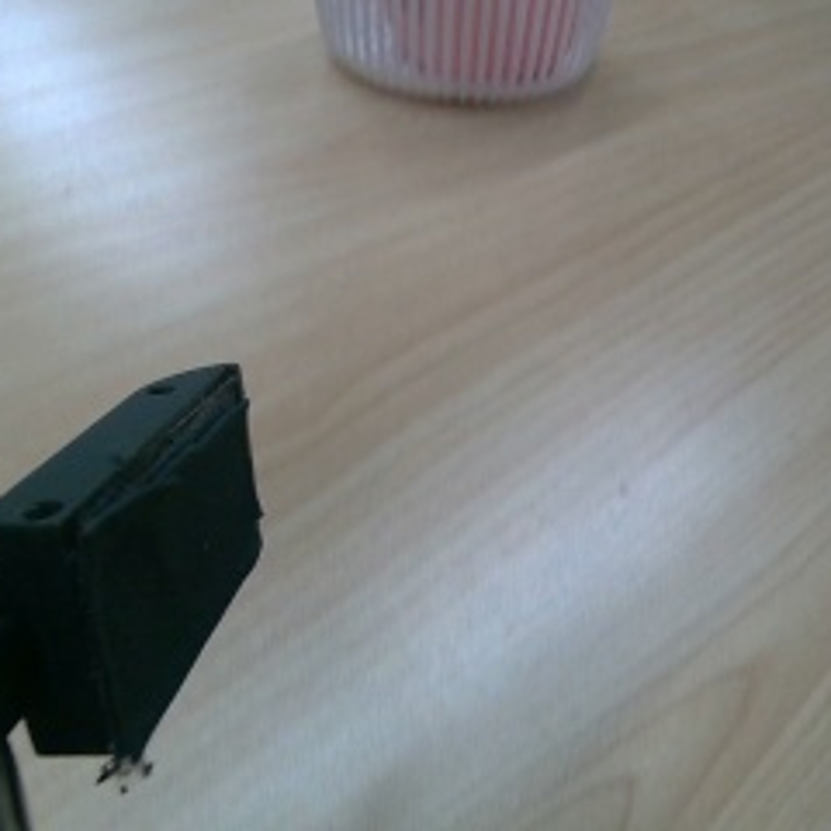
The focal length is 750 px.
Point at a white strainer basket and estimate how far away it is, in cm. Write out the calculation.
Position in the image: (458, 50)
Opposite edges: (330, 51), (593, 51)
Span in pixels = 593 - 330 = 263 px
True span ~ 11.0 cm
Distance = focal length * true span / span in pixels = 750 * 11.0 / 263 = 31.4 cm
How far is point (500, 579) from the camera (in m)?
0.184
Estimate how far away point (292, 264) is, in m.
0.247
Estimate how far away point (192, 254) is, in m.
0.246
